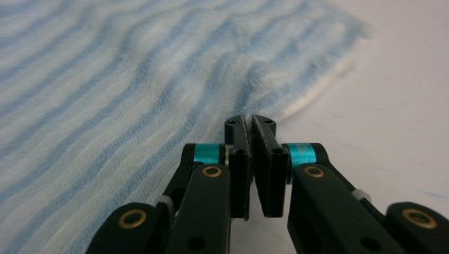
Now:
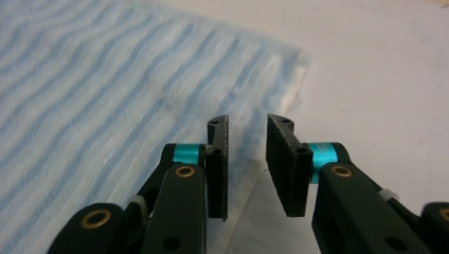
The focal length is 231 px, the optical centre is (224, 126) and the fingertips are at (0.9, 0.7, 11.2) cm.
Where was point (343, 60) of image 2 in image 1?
[408, 38]
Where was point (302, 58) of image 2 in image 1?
[367, 31]
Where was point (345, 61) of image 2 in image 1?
[410, 39]
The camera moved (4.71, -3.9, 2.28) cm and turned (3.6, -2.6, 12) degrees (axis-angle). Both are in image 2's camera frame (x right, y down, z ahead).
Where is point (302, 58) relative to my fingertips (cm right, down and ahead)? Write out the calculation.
Same point in image 1: (367, 31)
Lens distortion: small
Corrected for the turn = (367, 31) rotated by (-3.6, 2.6, -12) degrees = (356, 17)
Parallax in x = 356 - 302 = 54 px
Pixels from centre = 356 - 224 = 132 px
Depth = (focal length · move right - pixels from centre · move ahead) / parallax = (231 · 4.71 - 132 · 2.28) / 54 = (1088.01 - 300.96) / 54 = 787.05 / 54 = 14.6 cm
Right of the camera = (x - centre x) · depth / focal length = (302 - 224) · 14.6 / 231 = 4.9 cm
Down from the camera = (y - centre y) · depth / focal length = (58 - 126) · 14.6 / 231 = -4.3 cm
From the fingertips = (right, down, depth) - fingertips = (4.9, -4.3, 14.6) - (0.9, 0.7, 11.2) = (4.0, -5.0, 3.4) cm
Between the fingers? no
